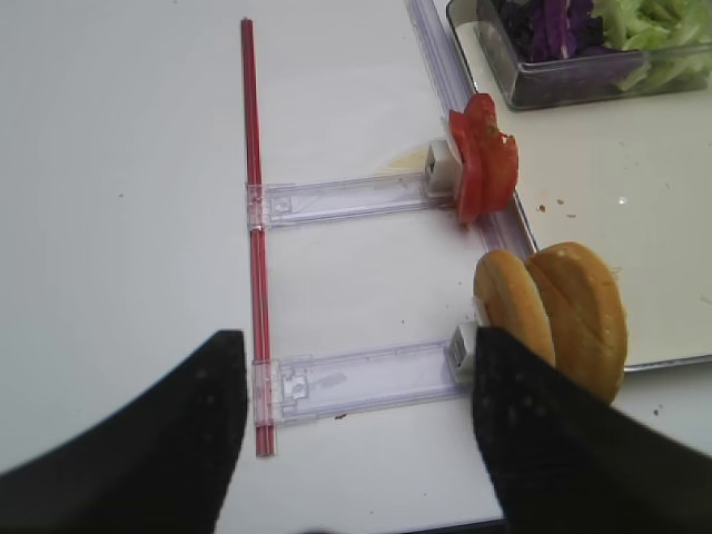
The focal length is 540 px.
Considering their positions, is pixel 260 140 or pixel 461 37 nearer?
pixel 260 140

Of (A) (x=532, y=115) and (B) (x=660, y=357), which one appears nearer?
(B) (x=660, y=357)

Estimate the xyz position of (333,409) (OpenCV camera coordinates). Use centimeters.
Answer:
(-1.4, 10.0, 32.6)

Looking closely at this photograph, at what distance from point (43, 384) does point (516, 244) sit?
0.320m

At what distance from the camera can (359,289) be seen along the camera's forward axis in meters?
0.368

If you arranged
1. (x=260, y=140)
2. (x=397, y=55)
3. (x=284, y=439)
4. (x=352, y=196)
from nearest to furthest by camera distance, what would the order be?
(x=284, y=439) → (x=352, y=196) → (x=260, y=140) → (x=397, y=55)

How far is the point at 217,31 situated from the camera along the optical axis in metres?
0.517

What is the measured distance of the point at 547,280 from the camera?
0.292 metres

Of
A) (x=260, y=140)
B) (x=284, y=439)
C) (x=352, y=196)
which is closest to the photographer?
(x=284, y=439)

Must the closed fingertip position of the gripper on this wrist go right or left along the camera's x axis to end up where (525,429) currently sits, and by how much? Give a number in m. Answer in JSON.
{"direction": "right", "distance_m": 0.024}

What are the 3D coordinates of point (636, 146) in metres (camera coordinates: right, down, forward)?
(0.219, -0.075, 0.431)

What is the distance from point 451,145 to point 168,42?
0.300 meters

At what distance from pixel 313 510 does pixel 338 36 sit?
1.312 feet

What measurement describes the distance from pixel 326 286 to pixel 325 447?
0.341 feet

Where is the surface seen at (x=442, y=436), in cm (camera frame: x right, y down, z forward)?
(4.9, 11.3, 31.7)

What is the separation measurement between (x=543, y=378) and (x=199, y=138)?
1.313 feet

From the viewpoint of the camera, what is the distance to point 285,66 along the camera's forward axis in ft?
1.607

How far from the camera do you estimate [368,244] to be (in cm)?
38.8

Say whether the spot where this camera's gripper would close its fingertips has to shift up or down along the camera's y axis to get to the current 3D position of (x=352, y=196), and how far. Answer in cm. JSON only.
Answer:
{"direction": "up", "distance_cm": 6.2}

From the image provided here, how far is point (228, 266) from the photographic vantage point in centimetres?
37.8

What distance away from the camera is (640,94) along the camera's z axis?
0.457m

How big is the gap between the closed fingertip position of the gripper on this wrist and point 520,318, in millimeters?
153

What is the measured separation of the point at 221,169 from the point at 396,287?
168 mm

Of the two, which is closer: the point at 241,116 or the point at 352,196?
the point at 352,196

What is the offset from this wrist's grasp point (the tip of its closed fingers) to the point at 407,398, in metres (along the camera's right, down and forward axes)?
(0.029, 0.066, 0.207)

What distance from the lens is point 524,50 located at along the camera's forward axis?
450mm

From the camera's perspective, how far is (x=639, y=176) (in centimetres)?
41.5
